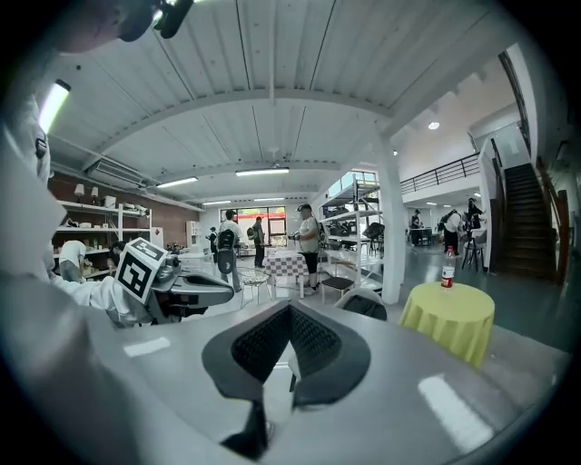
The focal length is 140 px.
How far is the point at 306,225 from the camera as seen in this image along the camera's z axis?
2342 millimetres

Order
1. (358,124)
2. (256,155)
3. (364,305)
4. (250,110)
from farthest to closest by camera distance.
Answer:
(256,155) > (358,124) > (250,110) > (364,305)

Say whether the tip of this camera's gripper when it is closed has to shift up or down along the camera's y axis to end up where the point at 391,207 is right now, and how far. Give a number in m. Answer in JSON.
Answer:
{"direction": "up", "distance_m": 0.387}

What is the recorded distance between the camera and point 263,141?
7.301 feet

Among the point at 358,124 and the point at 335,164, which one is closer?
the point at 358,124

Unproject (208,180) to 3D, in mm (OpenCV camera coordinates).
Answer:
(-2448, -1511, 3550)

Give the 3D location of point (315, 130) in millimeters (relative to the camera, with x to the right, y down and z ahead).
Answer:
(415, -1709, 1984)

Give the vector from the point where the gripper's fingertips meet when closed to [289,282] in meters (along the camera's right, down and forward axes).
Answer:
(-0.034, 1.127, 2.887)

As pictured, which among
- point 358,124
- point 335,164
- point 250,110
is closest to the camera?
point 250,110

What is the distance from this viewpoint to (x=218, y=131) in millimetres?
1768

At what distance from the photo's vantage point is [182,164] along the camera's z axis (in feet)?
8.167

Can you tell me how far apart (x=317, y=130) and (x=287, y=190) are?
301.4 centimetres

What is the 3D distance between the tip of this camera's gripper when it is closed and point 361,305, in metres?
0.771

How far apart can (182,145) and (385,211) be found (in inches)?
142.49

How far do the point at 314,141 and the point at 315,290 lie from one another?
2806mm

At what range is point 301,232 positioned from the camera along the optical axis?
2378 mm

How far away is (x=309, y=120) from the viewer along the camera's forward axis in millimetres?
1739

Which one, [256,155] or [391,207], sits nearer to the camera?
[391,207]

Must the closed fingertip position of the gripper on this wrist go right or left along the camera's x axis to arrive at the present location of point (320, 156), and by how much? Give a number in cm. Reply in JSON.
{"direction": "right", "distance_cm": 68.0}

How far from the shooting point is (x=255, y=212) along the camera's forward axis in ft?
17.191

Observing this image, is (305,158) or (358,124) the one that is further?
(305,158)

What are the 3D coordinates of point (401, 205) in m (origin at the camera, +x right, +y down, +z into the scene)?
(1.626, -0.374, 1.664)

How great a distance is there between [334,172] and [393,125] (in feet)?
6.902

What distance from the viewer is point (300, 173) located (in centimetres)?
382.9

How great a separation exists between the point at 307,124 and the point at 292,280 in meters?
3.152

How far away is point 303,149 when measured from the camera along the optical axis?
8.506 feet

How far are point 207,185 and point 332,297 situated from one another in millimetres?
4712
